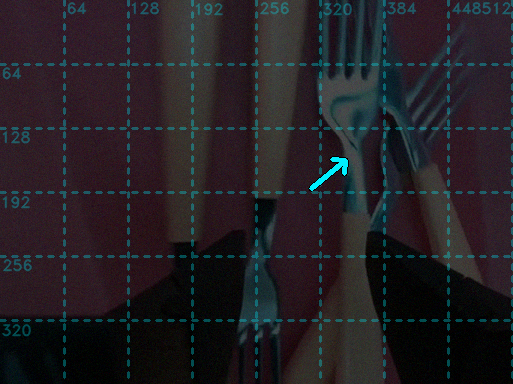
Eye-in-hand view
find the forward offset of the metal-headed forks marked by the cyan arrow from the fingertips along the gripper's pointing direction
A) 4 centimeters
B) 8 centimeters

A)

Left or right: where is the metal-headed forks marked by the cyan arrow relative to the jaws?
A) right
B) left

A)

